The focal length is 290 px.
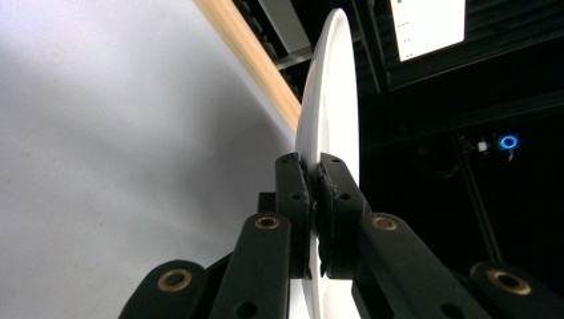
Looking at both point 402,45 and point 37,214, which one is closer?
point 37,214

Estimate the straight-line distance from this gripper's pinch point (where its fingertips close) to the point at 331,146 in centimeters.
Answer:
11.3

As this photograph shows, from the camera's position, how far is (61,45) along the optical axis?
11.1 cm

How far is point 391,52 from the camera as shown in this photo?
169.4 centimetres

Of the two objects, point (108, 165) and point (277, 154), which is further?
point (277, 154)

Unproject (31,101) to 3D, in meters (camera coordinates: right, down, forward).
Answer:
(-0.086, -0.020, 0.098)

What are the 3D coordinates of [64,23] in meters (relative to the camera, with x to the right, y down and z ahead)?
(-0.086, -0.054, 0.113)

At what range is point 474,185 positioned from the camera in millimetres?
1303

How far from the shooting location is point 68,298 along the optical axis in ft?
0.322

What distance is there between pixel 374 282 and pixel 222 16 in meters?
0.224

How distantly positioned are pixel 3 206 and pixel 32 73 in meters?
0.046

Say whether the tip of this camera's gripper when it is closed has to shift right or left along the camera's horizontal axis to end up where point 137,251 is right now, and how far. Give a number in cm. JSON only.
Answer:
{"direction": "left", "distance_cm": 7.2}

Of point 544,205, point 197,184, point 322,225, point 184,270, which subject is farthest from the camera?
point 544,205

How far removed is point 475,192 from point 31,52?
60.58 inches

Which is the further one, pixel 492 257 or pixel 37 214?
pixel 492 257

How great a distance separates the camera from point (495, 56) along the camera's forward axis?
1.382m

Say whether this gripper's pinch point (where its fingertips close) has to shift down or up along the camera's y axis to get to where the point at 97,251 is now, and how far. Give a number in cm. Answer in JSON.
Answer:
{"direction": "down", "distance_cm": 2.8}

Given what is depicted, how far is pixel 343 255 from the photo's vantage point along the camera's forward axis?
0.265 ft

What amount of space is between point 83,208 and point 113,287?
0.111 feet

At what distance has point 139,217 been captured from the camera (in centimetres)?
12.8

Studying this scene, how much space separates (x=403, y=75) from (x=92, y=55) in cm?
173.6

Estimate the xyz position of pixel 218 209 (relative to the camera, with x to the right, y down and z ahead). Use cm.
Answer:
(-3.9, 3.1, 17.8)

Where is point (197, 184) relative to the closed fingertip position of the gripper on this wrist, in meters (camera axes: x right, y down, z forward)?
(-0.058, 0.006, 0.052)

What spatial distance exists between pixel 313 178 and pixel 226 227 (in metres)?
0.093

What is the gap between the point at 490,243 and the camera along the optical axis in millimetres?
1218

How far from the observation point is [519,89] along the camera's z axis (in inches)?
51.50

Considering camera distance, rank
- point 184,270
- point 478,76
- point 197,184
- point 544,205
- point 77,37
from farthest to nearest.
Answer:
point 478,76
point 544,205
point 197,184
point 77,37
point 184,270
